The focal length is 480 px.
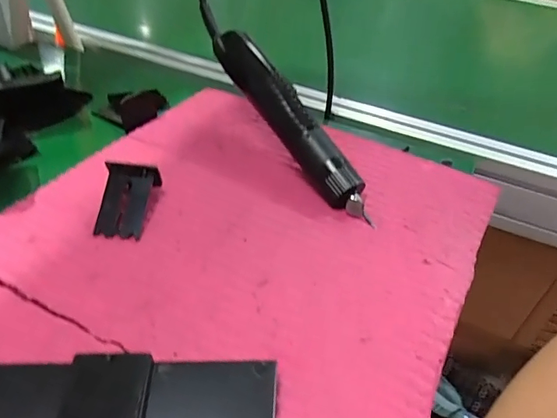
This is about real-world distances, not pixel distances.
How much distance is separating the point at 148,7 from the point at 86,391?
1.270 metres

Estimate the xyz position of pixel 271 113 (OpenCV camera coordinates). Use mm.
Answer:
(-6, -83, 421)

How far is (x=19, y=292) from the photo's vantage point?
307 millimetres

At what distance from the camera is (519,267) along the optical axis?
0.830 metres

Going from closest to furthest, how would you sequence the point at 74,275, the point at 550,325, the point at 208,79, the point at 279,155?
1. the point at 74,275
2. the point at 279,155
3. the point at 208,79
4. the point at 550,325

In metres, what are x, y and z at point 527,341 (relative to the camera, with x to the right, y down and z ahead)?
(0.474, 0.253, 0.906)

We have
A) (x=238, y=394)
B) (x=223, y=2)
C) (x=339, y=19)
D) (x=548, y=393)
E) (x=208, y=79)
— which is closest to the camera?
(x=238, y=394)

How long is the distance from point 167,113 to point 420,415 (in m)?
0.358

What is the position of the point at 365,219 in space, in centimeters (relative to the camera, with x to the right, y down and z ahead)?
(6.9, 0.8, 38.1)

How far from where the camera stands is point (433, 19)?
3.409ft

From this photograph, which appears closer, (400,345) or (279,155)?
(400,345)

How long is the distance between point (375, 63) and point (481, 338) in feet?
2.292

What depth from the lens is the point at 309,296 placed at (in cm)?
31.8

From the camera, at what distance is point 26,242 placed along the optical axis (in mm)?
338

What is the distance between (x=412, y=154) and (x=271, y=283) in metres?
0.224

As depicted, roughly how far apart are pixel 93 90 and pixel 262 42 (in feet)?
3.364

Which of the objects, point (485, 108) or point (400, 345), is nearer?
point (400, 345)

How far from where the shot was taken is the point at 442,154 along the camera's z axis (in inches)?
19.07

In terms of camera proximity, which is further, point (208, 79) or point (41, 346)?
point (208, 79)

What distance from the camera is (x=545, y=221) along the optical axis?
1.619ft

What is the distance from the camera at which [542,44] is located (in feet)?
3.311

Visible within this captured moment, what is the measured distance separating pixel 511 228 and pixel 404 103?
0.812m

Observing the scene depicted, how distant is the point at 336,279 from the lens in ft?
1.083
